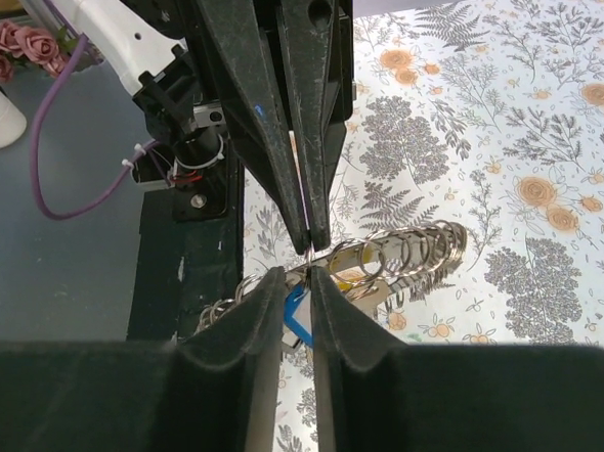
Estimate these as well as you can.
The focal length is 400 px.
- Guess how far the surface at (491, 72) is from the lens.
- About 55.2cm.
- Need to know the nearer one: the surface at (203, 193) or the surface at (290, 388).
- The surface at (290, 388).
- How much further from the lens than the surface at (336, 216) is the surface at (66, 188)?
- About 8.2cm.
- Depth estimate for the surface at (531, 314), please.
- About 38.1cm.
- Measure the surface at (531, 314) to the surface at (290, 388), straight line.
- About 24.0cm.
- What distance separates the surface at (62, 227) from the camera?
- About 51.4cm.
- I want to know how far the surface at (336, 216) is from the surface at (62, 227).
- About 35.2cm.
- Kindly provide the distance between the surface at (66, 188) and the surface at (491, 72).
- About 61.0cm.
